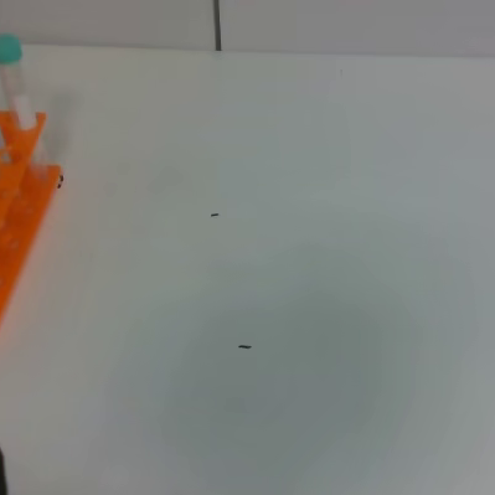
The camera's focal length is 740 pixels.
Along where the gripper points, the separation between its tips and the test tube seen at (4, 49) is 40.2 centimeters.
The left/right gap between the gripper fingers and the test tube seen at (4, 49) measures 16.0 centimeters to the left.
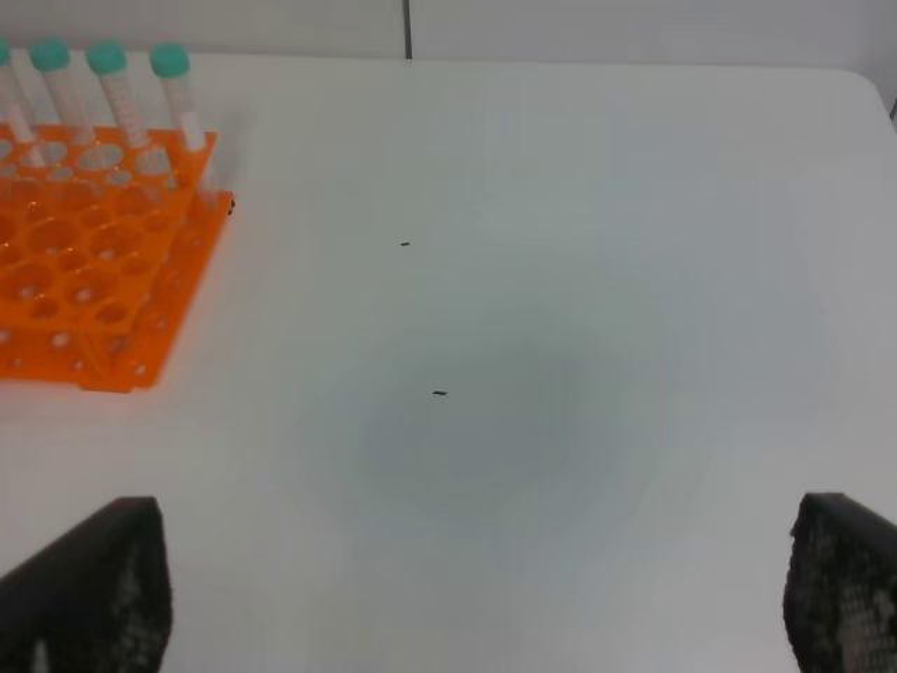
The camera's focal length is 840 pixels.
Along where the gripper points, the separation between its tips and the test tube seen at (107, 59) is 40.4 centimeters.
The left/right gap between the gripper fingers and the test tube seen at (107, 59) measures 19.3 centimeters to the left.
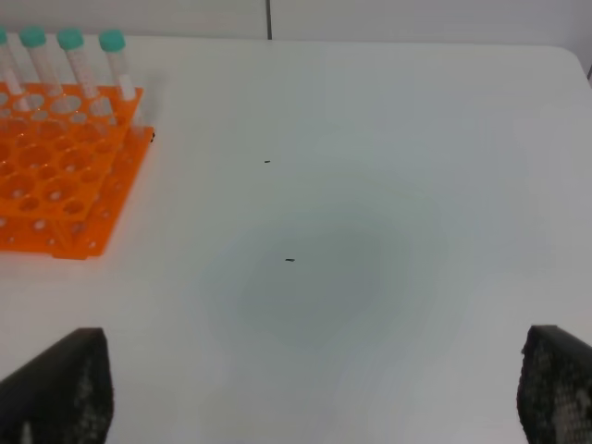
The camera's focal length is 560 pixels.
Along where the gripper points, the separation between its tips and the test tube seen at (70, 41) is 40.3 centimeters.
The left/right gap between the gripper fingers and the cap seen at (112, 39) measures 15.7 centimeters to the left.
